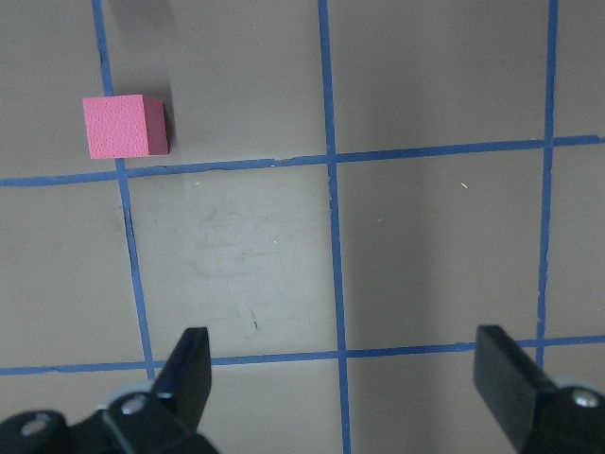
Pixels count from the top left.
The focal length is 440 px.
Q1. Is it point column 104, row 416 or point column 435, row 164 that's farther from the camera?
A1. point column 435, row 164

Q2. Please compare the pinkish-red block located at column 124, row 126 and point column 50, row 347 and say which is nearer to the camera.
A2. pinkish-red block located at column 124, row 126

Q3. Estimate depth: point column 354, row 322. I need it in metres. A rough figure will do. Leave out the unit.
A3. 0.53

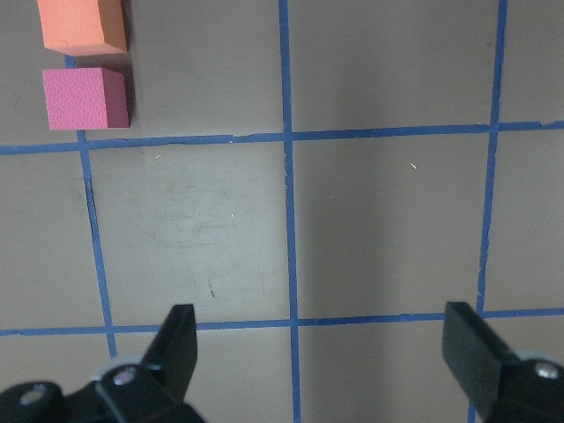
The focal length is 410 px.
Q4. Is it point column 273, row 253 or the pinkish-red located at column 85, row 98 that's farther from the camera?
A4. point column 273, row 253

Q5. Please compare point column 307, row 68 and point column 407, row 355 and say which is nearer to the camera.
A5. point column 307, row 68

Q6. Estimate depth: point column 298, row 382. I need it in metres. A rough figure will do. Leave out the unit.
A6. 0.55

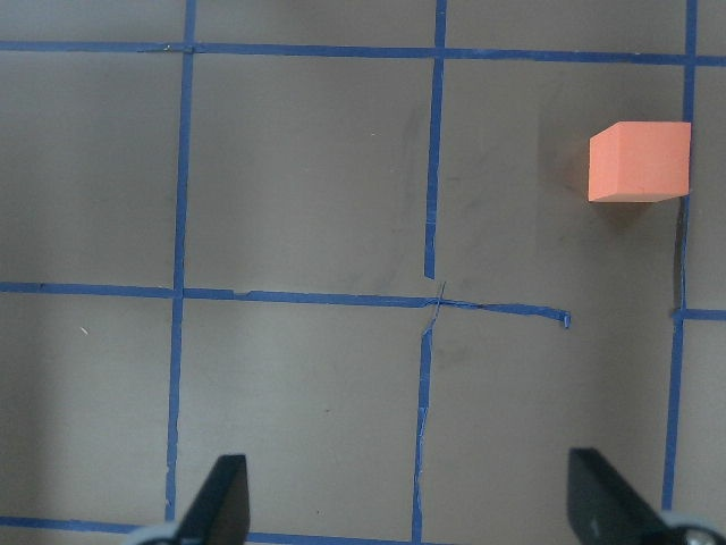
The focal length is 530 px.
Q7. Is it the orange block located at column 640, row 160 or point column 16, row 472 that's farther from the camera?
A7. point column 16, row 472

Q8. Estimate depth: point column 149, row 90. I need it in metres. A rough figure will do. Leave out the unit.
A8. 0.52

